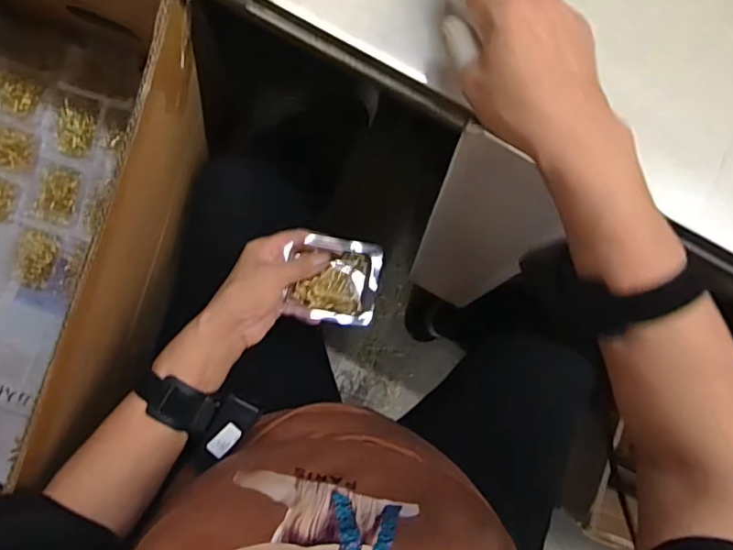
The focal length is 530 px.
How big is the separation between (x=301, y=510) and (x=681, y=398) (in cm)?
22.5

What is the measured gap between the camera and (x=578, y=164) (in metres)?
0.286

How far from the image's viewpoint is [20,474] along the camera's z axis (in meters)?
0.369

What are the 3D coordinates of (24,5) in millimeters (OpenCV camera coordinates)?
(-390, -306, 576)

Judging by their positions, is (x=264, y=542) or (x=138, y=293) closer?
(x=264, y=542)

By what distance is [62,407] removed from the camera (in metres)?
0.404

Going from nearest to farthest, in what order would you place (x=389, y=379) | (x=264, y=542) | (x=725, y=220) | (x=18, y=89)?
(x=264, y=542)
(x=725, y=220)
(x=18, y=89)
(x=389, y=379)

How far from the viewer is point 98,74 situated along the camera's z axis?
62.6 centimetres

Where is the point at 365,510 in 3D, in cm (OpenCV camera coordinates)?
(-0.1, 15.2, 34.5)

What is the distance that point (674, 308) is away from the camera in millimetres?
297

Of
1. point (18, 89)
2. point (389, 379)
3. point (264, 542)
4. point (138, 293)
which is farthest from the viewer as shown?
point (389, 379)

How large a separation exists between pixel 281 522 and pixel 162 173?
322 mm

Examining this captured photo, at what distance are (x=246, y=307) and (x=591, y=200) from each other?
0.272 metres

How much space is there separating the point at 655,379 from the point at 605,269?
67 millimetres

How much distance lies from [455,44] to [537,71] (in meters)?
0.068

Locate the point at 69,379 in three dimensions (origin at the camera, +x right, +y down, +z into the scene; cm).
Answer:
(-23.5, 8.3, 40.1)

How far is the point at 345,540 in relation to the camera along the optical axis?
0.310m

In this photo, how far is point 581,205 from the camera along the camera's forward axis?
293 millimetres

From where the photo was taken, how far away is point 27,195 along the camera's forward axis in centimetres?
62.6

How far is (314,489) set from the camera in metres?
0.349

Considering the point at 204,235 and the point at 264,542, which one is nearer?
the point at 264,542

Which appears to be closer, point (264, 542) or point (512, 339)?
point (264, 542)

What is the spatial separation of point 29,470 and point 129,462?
0.237 feet
